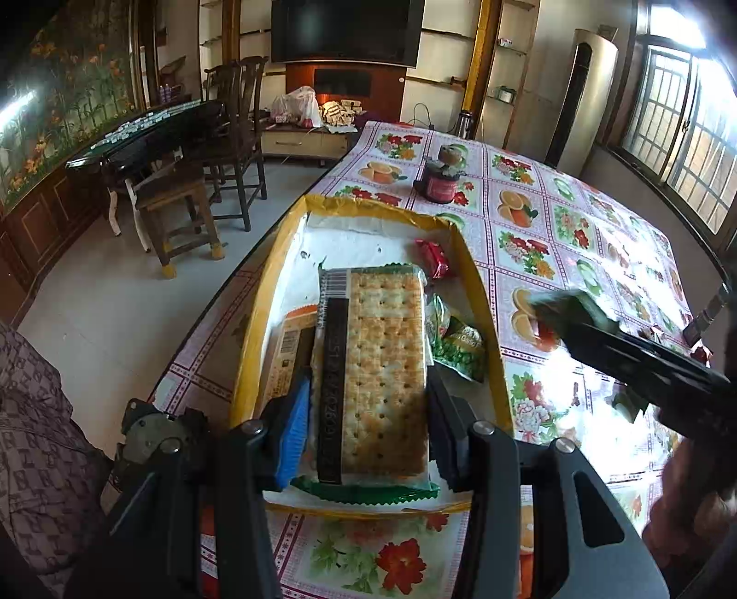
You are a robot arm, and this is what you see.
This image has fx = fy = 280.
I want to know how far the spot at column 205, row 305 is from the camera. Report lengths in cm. 117.1cm
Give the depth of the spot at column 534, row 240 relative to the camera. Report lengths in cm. 38.6cm
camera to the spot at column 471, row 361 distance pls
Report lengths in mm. 217mm
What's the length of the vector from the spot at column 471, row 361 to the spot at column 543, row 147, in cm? 242.4cm
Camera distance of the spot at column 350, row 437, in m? 0.095m
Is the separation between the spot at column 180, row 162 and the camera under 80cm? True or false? False
